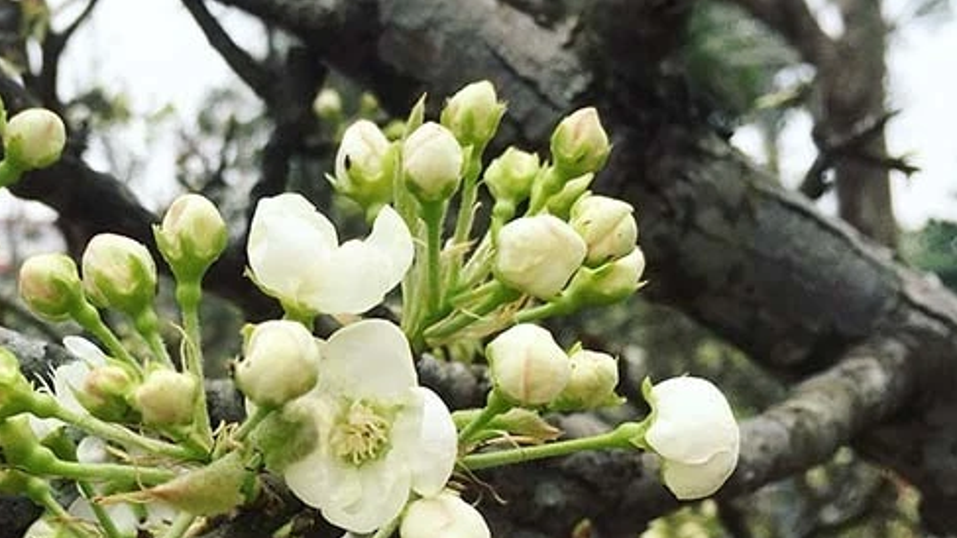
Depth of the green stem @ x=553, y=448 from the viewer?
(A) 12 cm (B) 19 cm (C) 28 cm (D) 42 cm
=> C
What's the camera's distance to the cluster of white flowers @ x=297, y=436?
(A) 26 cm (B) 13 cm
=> A
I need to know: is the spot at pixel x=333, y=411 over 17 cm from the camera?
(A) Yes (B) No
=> A
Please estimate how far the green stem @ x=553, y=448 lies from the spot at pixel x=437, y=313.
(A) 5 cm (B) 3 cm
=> B
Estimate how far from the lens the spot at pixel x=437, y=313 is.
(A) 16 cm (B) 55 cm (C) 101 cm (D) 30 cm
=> D
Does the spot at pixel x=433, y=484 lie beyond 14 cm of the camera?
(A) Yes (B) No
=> A
